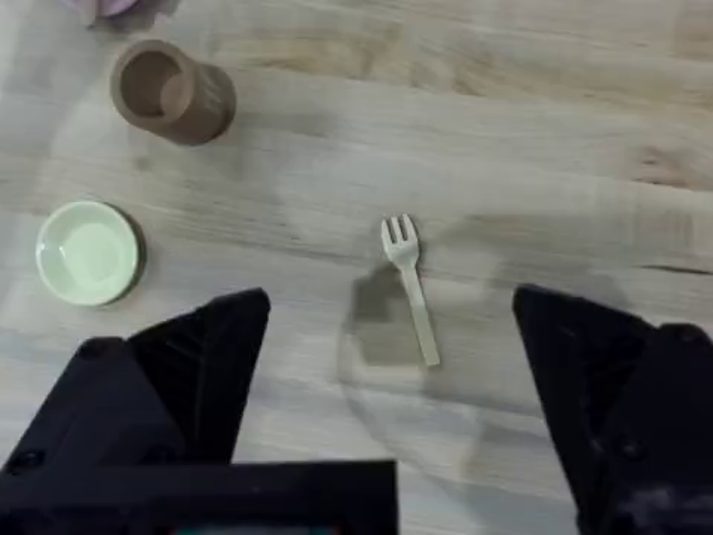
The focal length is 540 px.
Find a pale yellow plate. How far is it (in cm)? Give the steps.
Position in the image: (88, 245)
Edges: (87, 201), (87, 305)
Span in the image = 305 - 201 = 104 px
Actual span ≈ 7.9 cm
Distance from the camera = focal length × actual span / span in the image = 540 × 7.9 / 104 = 41.0 cm
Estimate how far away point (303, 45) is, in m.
0.41
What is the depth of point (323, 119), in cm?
40.5
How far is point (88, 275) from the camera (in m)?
0.41
